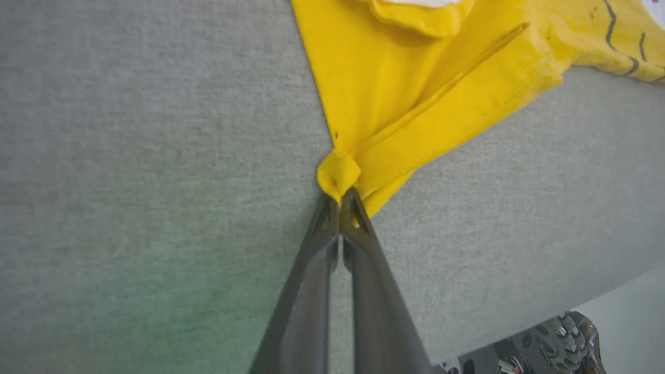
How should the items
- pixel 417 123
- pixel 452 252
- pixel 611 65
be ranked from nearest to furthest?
pixel 417 123 → pixel 452 252 → pixel 611 65

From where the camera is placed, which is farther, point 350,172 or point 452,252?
point 452,252

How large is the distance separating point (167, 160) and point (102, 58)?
0.037 metres

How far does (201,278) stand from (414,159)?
95mm

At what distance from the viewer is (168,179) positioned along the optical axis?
3.39 inches

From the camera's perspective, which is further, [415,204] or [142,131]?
[415,204]

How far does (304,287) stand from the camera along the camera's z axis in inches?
2.51

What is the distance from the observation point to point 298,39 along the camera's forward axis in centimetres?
9.7

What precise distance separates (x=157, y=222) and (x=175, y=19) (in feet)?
0.226

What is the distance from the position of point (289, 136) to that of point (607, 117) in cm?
22.9

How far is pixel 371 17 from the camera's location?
0.102 m

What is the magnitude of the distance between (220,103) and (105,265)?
67 mm

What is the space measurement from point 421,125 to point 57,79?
0.129 metres

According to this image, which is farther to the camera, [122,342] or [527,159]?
[527,159]

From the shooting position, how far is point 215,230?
0.092 m

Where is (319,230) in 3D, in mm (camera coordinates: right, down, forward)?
(-4, 18, 85)

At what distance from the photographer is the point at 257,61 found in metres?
0.093

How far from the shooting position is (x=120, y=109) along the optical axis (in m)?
0.081

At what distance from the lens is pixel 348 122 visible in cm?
10.8

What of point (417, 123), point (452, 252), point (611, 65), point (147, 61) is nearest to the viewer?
point (147, 61)

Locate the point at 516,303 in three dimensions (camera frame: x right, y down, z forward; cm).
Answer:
(11.4, 7.7, 15.2)

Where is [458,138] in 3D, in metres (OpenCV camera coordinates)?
(0.057, -0.018, 0.112)

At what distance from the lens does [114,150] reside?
0.266 feet
